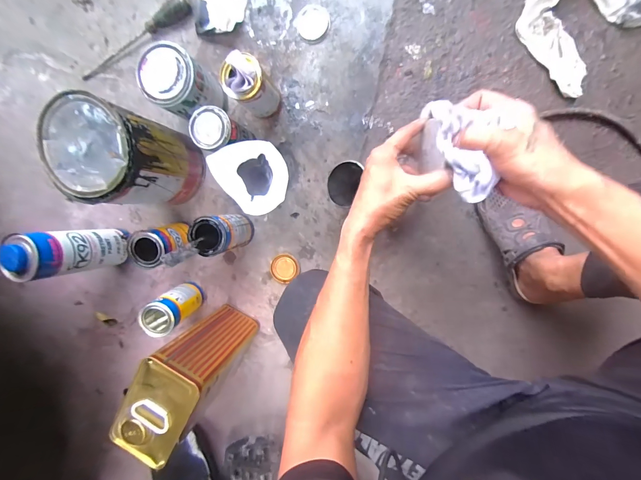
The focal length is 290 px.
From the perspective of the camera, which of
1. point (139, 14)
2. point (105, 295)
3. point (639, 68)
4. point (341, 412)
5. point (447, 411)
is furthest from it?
point (105, 295)

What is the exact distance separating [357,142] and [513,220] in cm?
33.0

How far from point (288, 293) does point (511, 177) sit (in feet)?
1.002

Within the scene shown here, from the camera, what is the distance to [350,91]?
57.7cm

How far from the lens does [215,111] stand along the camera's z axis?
1.575 ft

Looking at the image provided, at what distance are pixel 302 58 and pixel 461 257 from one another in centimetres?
52.1

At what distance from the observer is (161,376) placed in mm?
427

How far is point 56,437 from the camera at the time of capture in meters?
0.766

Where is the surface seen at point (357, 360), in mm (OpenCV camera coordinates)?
(42, 136, 324)

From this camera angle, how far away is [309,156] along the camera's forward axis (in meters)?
0.604

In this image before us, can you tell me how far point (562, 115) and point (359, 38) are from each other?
1.356 ft

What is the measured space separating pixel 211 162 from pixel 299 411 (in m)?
0.386

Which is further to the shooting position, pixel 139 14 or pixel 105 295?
pixel 105 295

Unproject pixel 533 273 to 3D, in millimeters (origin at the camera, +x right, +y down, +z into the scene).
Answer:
(376, 59, 507)

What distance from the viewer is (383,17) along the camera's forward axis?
1.802ft

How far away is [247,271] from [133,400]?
0.298m

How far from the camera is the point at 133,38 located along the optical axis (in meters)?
0.610

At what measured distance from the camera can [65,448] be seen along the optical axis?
75.8 centimetres

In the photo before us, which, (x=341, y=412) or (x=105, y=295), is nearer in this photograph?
(x=341, y=412)

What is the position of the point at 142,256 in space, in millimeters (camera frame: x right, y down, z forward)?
(-331, 31, 534)

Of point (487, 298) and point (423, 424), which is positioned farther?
point (487, 298)

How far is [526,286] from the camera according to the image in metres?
0.536

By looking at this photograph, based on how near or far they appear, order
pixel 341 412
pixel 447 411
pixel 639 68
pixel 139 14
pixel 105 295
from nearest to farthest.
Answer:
pixel 341 412
pixel 447 411
pixel 639 68
pixel 139 14
pixel 105 295
